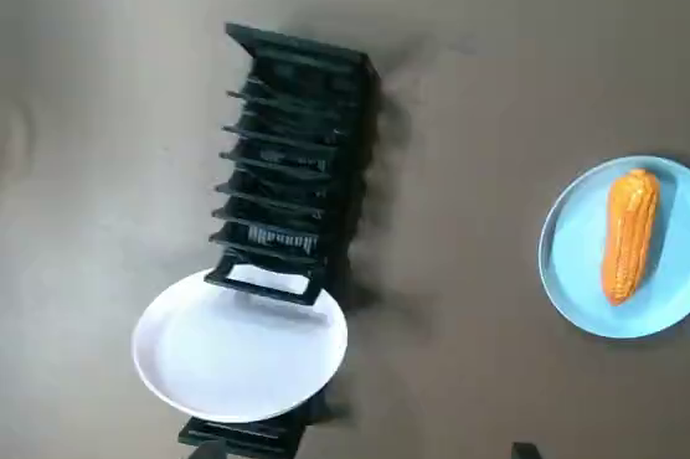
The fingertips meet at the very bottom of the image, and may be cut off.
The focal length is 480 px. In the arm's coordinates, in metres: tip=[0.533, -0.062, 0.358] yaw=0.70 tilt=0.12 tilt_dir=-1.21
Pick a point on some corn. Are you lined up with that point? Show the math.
Corn: at (629, 233)
Where the gripper would land: (405, 253)
Gap right in the picture ≈ 0.214 m
Gap up in the picture ≈ 0.025 m
Picture right, in the arm's axes = (cos(yaw), sin(yaw)) = (cos(0.70), sin(0.70)) = (0.765, 0.644)
Picture up, in the arm's axes = (-sin(yaw), cos(yaw)) = (-0.644, 0.765)
Move = gap right × picture right + gap up × picture up = 0.214 × (0.765, 0.644) + 0.025 × (-0.644, 0.765) = (0.148, 0.157) m
New position = tip + move = (0.533, -0.062) + (0.148, 0.157) = (0.681, 0.095) m
Length of the move = √(0.148² + 0.157²) = 0.216 m
Lined up (within 0.02 m)? 0.216 ≥ 0.02, so no
